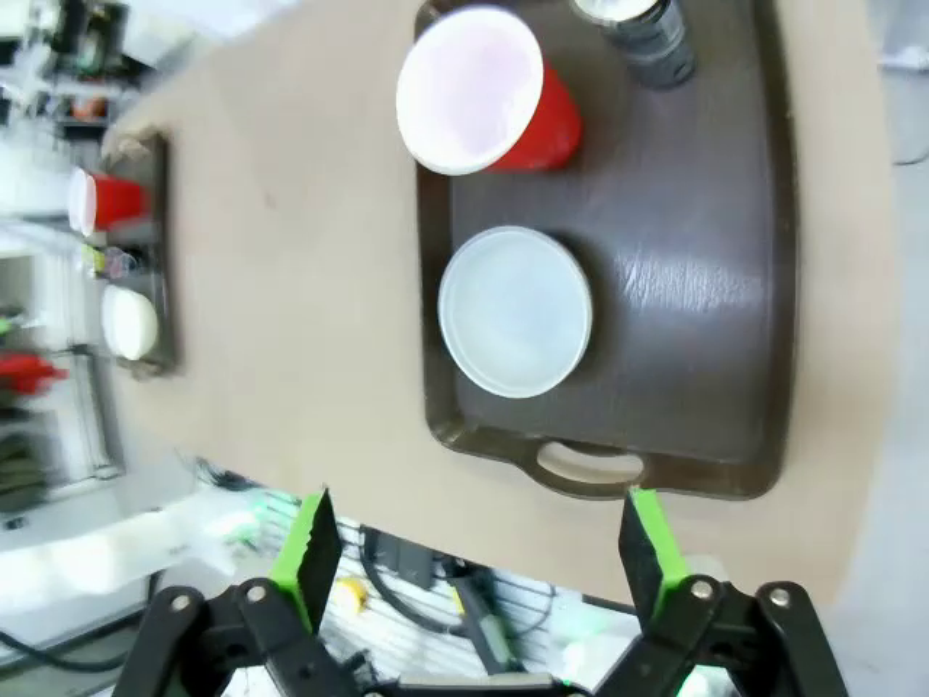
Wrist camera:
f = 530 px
1. In the real world, how wide is the white bowl at (514,294)?
11.9 cm.
2. how far away is the white bowl at (514,294) from the camera in this shot
40.2 cm.
3. Can you tell how far the red cup at (105,202) is from the camera?
63.5 cm.
